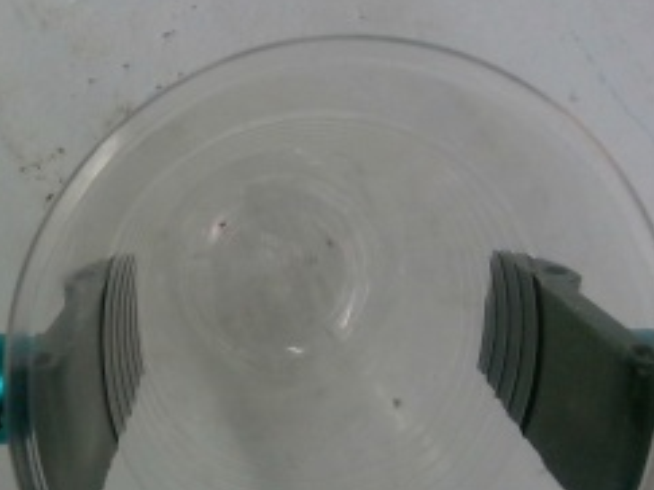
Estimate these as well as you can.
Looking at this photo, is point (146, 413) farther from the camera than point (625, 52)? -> No
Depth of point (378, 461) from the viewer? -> The camera is separated from point (378, 461) by 16.2 cm.
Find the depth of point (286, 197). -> The photo places point (286, 197) at a depth of 16.6 cm.
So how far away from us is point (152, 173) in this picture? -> The z-distance from the camera to point (152, 173) is 16.2 cm.
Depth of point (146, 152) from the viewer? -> The range from the camera to point (146, 152) is 16.3 cm.
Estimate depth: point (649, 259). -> Seen from the camera, point (649, 259) lies at a depth of 17.8 cm.
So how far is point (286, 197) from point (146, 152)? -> Between point (286, 197) and point (146, 152), the distance is 4.2 cm.
